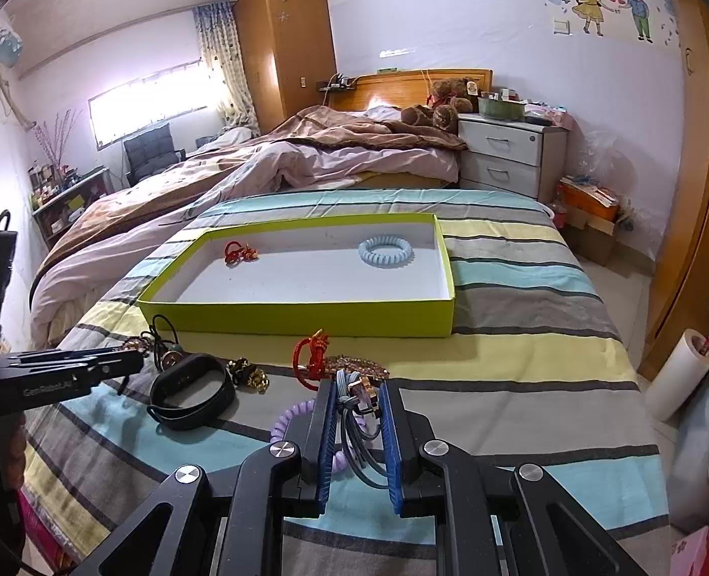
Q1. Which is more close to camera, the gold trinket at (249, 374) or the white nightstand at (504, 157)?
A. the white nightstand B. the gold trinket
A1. B

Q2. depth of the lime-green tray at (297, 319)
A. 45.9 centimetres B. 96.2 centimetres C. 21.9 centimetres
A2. C

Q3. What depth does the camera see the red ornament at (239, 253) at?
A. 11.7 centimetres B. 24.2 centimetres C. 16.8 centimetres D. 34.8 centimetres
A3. D

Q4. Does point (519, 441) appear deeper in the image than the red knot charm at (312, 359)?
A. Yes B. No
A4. B

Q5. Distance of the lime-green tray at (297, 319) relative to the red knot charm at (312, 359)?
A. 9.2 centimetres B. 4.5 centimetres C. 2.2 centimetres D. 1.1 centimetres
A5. B

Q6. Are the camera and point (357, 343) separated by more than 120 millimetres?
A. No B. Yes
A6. B

